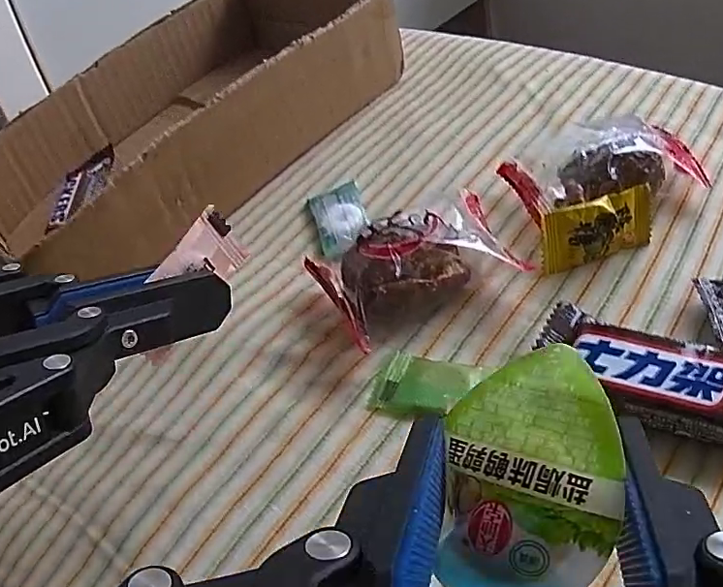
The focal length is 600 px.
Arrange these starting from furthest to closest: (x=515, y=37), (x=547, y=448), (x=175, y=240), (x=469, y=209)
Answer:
(x=515, y=37) > (x=175, y=240) > (x=469, y=209) > (x=547, y=448)

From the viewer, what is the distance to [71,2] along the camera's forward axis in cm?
36.4

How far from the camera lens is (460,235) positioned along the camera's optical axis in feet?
0.698

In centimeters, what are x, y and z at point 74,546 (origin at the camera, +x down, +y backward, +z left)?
(9.3, -19.5, 11.5)

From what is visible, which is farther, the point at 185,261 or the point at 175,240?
the point at 175,240

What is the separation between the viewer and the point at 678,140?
9.40 inches

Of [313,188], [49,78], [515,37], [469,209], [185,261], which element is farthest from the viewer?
[515,37]

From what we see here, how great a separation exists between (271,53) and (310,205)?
0.203m

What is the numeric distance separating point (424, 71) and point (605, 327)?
0.233 m

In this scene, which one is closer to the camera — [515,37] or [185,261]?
[185,261]

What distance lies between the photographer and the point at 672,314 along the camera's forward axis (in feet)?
0.645

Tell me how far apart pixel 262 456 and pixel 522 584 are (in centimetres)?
12.3

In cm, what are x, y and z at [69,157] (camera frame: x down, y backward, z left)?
(-8.8, -36.8, 20.5)

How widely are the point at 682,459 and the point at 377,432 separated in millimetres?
100

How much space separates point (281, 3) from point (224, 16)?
4.9 cm

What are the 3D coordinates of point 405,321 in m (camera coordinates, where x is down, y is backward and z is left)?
(0.010, -0.228, -0.017)

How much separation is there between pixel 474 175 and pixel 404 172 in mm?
35

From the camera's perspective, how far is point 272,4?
400 mm

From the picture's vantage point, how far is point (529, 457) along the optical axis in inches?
3.99

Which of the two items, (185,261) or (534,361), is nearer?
(534,361)

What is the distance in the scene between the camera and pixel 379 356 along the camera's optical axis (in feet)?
0.718

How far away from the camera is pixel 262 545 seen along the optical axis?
0.590ft

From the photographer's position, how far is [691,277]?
8.06 inches
